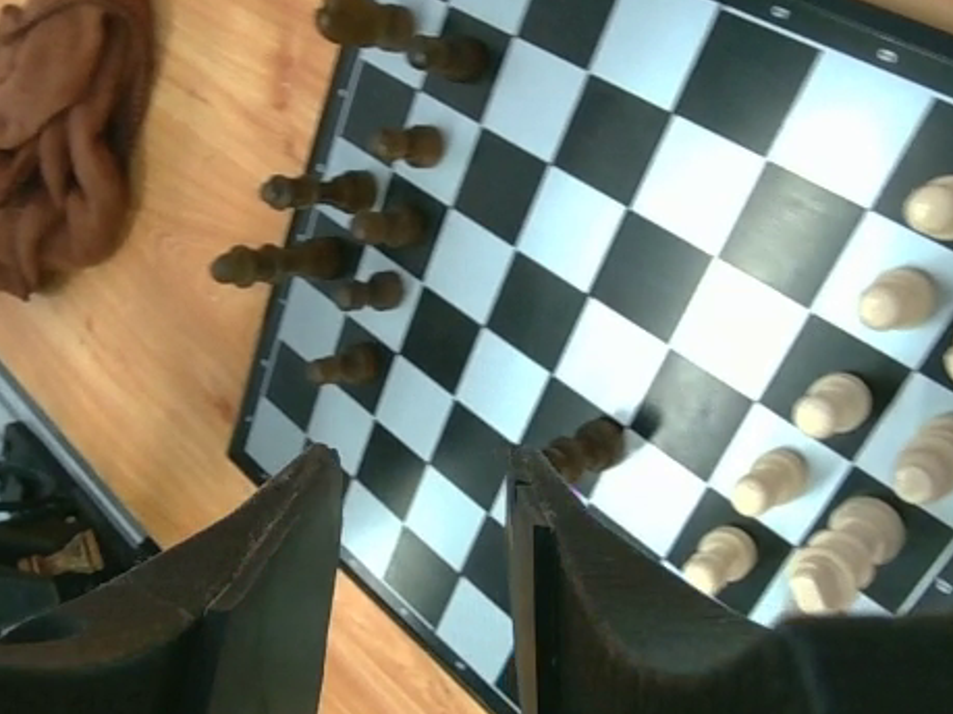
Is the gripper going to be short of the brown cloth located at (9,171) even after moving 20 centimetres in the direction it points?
Yep.
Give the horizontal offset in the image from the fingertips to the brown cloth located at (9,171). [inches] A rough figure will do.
9 inches left.
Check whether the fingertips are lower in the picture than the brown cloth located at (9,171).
Yep.
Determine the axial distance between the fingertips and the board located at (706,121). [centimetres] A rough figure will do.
14 centimetres.
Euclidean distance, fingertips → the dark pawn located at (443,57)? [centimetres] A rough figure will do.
19 centimetres.
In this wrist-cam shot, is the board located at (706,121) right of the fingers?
Yep.
